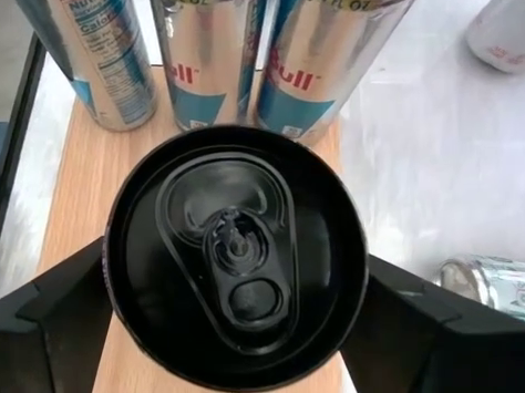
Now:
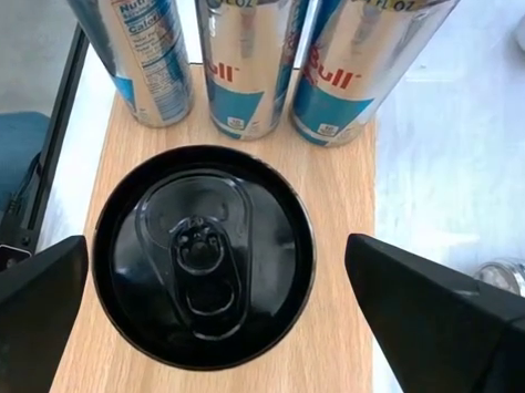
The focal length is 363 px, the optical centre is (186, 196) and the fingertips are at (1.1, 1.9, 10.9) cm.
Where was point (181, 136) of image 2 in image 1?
[145, 140]
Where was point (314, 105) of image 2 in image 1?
[277, 107]
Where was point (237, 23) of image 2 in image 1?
[194, 23]
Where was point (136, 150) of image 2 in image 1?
[98, 155]
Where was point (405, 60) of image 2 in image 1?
[364, 61]
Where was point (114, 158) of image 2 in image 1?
[75, 165]
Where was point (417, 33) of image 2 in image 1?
[374, 34]
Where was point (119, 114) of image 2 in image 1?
[79, 119]
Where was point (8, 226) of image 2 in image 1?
out of view
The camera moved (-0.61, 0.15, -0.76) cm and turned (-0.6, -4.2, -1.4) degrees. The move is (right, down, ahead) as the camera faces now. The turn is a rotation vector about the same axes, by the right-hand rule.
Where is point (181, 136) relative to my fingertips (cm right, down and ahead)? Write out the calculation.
In image 1: (145, 140)
Lens distortion: small
With the camera's turn undone = (145, 140) rotated by (0.6, 4.2, 1.4) degrees = (173, 136)
Parallax in x = 173 - 181 = -8 px, too small to triangulate
Estimated depth ≈ 26.7 cm
Right of the camera = (x - centre x) * depth / focal length = (181 - 186) * 26.7 / 363 = -0.4 cm
Down from the camera = (y - centre y) * depth / focal length = (136 - 196) * 26.7 / 363 = -4.4 cm
From the fingertips = (right, down, depth) - fingertips = (-0.4, -4.4, 26.7) - (1.1, 1.9, 10.9) = (-1.5, -6.3, 15.8) cm
Between the fingers? no
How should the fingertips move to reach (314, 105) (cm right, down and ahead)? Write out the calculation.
In image 1: (277, 107)
Lens distortion: small
With the camera's turn undone = (277, 107) rotated by (0.6, 4.2, 1.4) degrees = (308, 104)
Parallax in x = 308 - 314 = -6 px, too small to triangulate
Estimated depth ≈ 20.6 cm
Right of the camera = (x - centre x) * depth / focal length = (314 - 186) * 20.6 / 363 = 7.3 cm
Down from the camera = (y - centre y) * depth / focal length = (105 - 196) * 20.6 / 363 = -5.2 cm
From the fingertips = (right, down, depth) - fingertips = (7.3, -5.2, 20.6) - (1.1, 1.9, 10.9) = (6.2, -7.1, 9.7) cm
Between the fingers? no
